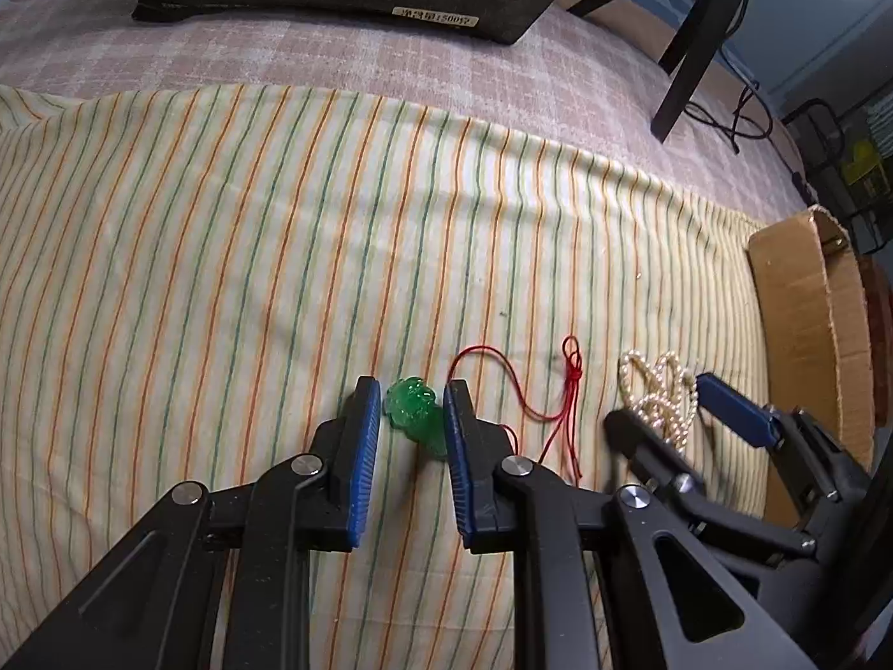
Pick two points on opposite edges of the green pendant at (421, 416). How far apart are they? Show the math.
Real size ≈ 1.7 cm
Opposite edges: (407, 438), (436, 396)
Size in pixels = √((436 − 407)² + (438 − 396)²) = 51 px
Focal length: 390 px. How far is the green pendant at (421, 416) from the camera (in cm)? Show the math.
Distance from the camera = focal length × real size / size in pixels = 390 × 1.7 / 51 = 13.0 cm
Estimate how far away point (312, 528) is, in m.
0.063
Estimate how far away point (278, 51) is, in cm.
15.3
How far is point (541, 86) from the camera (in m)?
0.189
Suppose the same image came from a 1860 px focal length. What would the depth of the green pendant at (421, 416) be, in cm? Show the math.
Distance from the camera = focal length × real size / size in pixels = 1860 × 1.7 / 51 = 62.0 cm
